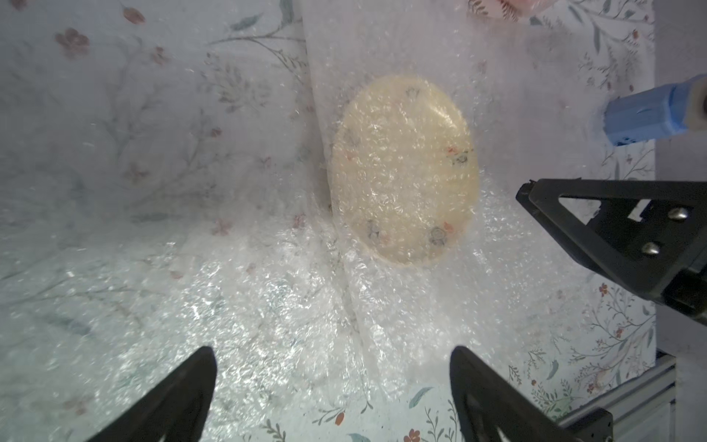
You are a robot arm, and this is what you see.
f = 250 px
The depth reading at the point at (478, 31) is 246 mm.
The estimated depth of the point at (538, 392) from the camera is 299 mm.
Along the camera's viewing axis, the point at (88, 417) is 153 mm out.
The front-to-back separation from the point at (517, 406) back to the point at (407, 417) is 169 mm.
